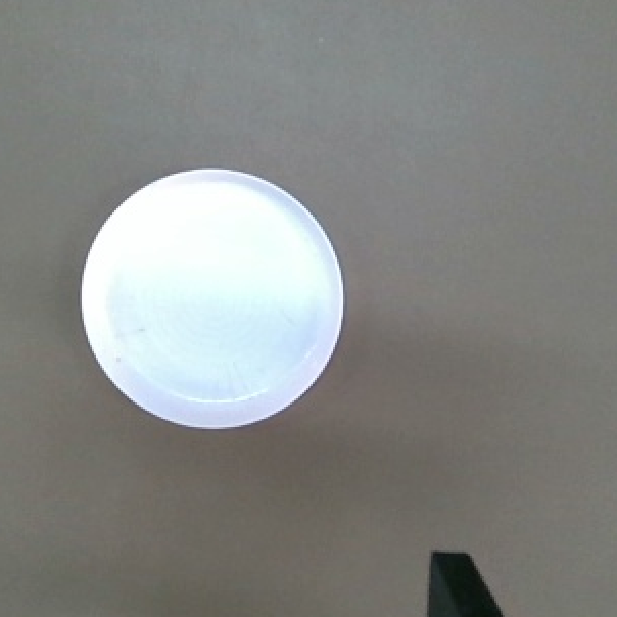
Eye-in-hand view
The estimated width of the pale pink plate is 18.7cm.
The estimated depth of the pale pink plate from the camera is 57.3cm.
